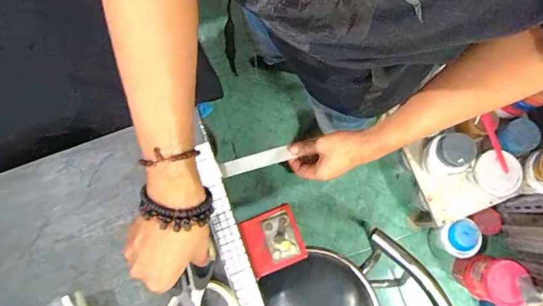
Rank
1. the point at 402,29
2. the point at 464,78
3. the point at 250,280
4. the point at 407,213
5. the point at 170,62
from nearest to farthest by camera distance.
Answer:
the point at 402,29 < the point at 170,62 < the point at 464,78 < the point at 250,280 < the point at 407,213

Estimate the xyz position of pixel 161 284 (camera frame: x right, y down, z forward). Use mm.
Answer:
(-112, 134, 404)

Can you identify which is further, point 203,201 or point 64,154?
point 64,154

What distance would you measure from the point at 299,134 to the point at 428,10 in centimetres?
122.6

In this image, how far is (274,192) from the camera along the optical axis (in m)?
1.381

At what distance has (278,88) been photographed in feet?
4.704

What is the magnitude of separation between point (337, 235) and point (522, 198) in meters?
0.614

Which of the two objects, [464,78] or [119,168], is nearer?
[464,78]

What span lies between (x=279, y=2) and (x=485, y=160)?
3.037 ft

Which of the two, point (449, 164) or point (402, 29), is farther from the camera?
point (449, 164)

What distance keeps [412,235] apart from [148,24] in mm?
1247

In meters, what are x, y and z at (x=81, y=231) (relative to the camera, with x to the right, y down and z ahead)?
(-0.256, 0.104, 0.531)

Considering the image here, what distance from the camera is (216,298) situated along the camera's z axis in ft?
1.692

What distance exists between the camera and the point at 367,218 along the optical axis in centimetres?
135.7

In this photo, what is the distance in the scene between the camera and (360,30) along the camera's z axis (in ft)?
0.967

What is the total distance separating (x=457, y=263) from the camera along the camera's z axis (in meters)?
1.331

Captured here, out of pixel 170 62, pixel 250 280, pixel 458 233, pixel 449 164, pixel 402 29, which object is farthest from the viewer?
pixel 458 233

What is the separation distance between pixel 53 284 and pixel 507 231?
130.1 centimetres

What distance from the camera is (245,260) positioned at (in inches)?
20.09

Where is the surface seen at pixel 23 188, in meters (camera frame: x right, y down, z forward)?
(-0.348, 0.048, 0.552)

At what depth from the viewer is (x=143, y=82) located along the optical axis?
336 millimetres

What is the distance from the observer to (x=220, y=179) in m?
0.526

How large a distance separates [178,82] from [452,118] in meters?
0.300
